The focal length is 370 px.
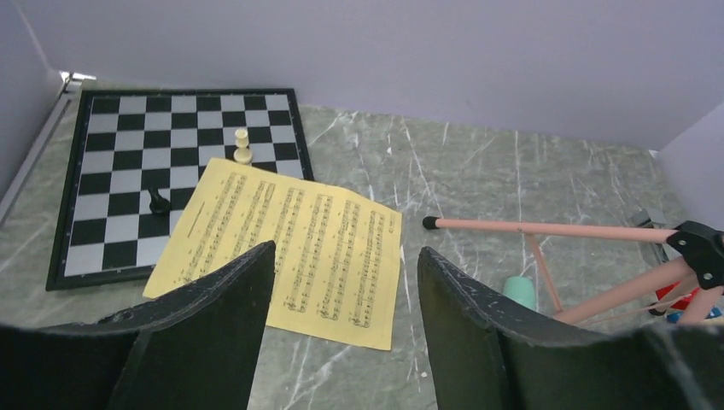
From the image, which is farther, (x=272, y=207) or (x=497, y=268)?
(x=497, y=268)

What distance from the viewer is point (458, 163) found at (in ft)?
2.16

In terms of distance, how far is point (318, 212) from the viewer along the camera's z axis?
1.699 ft

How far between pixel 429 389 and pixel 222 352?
16.16 inches

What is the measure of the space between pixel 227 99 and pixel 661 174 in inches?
34.35

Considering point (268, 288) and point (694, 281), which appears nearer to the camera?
point (268, 288)

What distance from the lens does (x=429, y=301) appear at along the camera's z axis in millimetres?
122

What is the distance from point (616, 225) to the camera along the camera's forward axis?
659 mm

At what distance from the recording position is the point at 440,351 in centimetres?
10.7

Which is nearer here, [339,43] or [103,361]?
[103,361]

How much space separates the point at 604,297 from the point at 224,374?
0.44 metres

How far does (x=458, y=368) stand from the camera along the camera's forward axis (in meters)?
0.09

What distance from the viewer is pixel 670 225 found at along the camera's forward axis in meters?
0.69

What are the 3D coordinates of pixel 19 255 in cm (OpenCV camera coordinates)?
(-39.9, 5.7, 42.6)

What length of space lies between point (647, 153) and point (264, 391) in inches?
35.12

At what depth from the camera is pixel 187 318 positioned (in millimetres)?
74

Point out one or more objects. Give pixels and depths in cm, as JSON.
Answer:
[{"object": "board", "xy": [102, 171], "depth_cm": 48.2}]

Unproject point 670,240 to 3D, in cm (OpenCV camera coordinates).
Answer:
(27.4, 2.9, 32.3)
